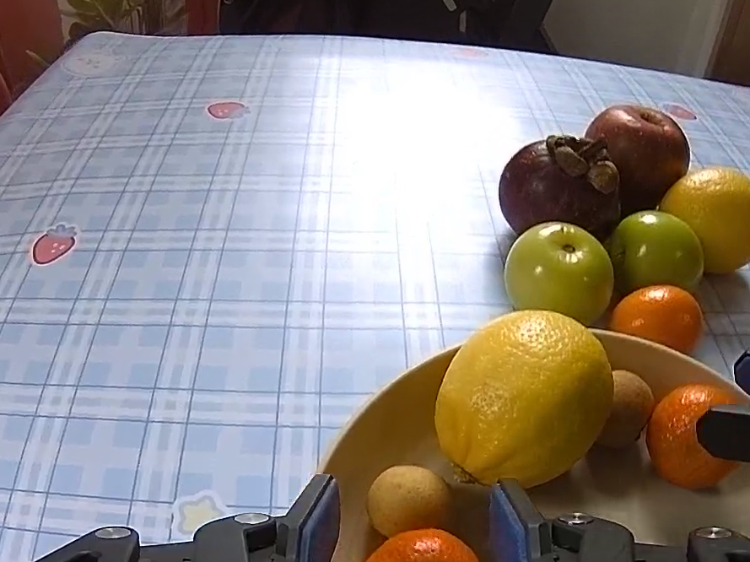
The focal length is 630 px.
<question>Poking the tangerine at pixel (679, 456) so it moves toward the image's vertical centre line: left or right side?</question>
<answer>right</answer>
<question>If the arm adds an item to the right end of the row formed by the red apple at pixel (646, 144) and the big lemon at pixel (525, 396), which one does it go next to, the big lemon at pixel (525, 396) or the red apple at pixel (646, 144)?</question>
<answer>the red apple</answer>
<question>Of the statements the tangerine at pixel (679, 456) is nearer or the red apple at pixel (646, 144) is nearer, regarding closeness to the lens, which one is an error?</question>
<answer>the red apple is nearer</answer>
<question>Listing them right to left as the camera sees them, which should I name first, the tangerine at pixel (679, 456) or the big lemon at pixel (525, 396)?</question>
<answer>the tangerine</answer>
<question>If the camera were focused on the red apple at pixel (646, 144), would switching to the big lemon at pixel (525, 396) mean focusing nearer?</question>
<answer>yes</answer>
